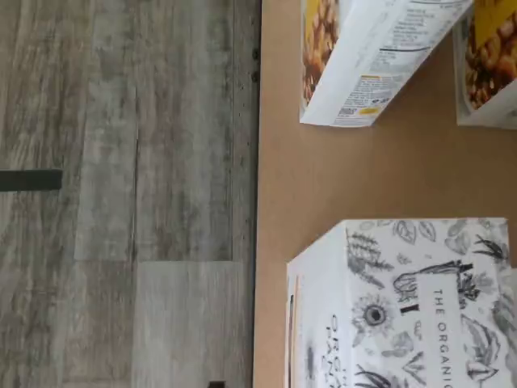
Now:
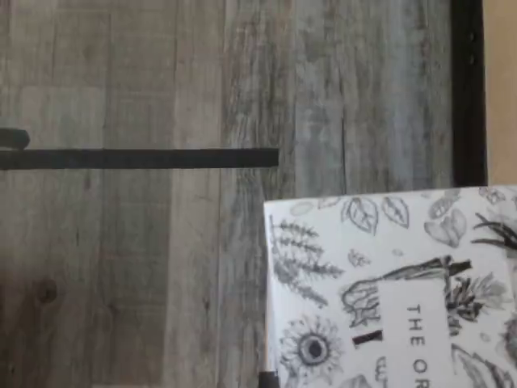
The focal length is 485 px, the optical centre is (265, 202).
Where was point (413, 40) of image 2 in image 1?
[216, 62]
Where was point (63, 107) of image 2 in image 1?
out of view
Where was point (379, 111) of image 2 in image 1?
[177, 132]
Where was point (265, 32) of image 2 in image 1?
[58, 50]
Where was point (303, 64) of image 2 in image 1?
[97, 83]
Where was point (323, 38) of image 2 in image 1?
[121, 57]
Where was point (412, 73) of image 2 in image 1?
[214, 95]
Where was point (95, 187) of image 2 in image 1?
out of view
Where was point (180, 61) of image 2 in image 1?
out of view
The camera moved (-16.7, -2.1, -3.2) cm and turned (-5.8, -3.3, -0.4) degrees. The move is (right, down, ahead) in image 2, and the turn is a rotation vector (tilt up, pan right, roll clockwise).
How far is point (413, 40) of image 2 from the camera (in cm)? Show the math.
In image 1: (216, 62)
Lens distortion: small
With the camera's turn undone = (216, 62) rotated by (5.8, 3.3, 0.4) degrees = (244, 7)
Parallax in x = 244 - 413 = -169 px
Pixels from centre = 244 - 265 = -21 px
Depth = (focal length × move right - pixels from centre × move ahead) / parallax = (485 × (-16.7) - (-21) × (-3.2)) / (-169) = (-8099.5 - 67.2) / (-169) = -8166.7 / (-169) = 48.3 cm
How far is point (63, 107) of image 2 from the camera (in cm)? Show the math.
In image 1: out of view, so can't triangulate
Depth ≈ 47.3 cm
